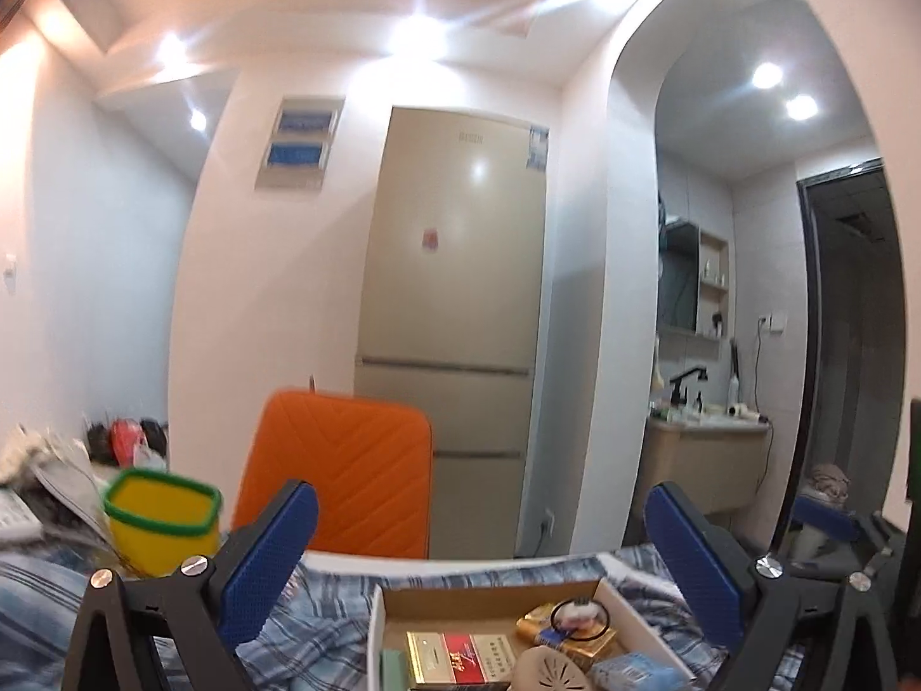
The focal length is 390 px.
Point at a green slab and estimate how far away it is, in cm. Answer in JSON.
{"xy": [393, 689], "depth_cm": 22.2}
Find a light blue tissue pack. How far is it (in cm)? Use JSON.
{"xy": [639, 676], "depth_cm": 20.1}
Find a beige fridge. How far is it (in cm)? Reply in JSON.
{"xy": [455, 340], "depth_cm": 109.2}
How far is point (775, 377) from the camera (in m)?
1.643
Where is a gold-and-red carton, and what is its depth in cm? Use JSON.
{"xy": [458, 657], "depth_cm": 24.7}
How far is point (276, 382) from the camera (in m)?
1.451
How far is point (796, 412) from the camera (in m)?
1.484
